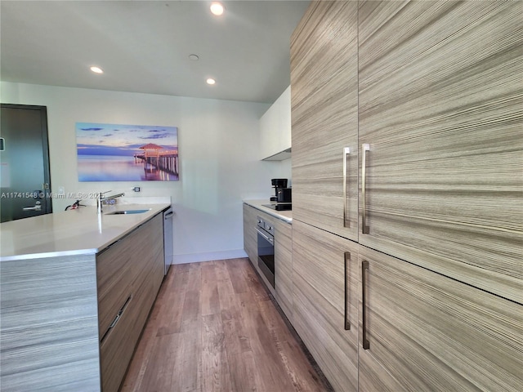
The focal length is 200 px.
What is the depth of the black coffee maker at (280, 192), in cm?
243.6
